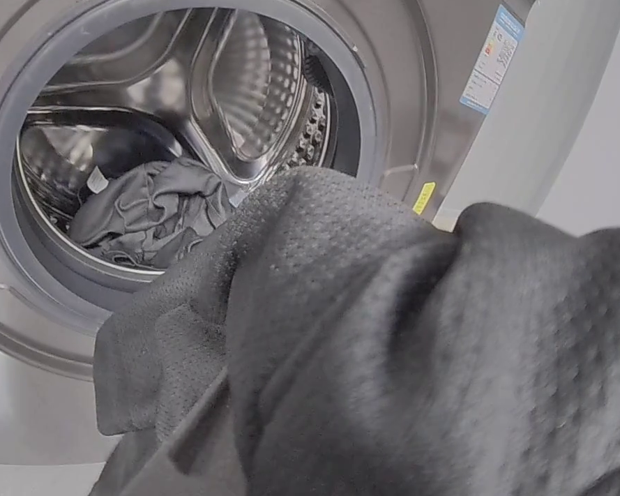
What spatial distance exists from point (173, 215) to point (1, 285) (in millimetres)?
203

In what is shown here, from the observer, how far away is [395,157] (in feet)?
1.143

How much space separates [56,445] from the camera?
38.8 cm

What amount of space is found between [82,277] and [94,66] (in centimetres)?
27.7

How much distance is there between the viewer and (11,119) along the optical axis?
6.46 inches

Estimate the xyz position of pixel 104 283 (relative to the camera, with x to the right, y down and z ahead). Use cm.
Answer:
(-19.9, 4.3, 33.2)

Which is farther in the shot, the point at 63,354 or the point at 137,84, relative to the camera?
the point at 137,84

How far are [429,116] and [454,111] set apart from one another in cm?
3.5

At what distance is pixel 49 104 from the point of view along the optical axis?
15.33 inches

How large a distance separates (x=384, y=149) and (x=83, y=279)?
0.309 meters

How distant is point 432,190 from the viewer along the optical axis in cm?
40.0

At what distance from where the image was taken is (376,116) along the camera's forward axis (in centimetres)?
29.9

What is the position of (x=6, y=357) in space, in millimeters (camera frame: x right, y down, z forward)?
(-266, 115, 269)

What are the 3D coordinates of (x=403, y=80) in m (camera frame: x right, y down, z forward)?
(0.084, -0.143, 0.289)

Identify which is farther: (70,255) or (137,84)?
(137,84)

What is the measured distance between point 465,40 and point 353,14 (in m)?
0.131

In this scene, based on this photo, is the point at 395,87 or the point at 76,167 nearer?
the point at 395,87

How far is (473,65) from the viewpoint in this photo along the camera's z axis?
0.313 metres

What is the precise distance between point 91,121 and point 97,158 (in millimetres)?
60

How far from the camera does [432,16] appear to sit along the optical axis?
25.3cm

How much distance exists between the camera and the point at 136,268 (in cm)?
37.1
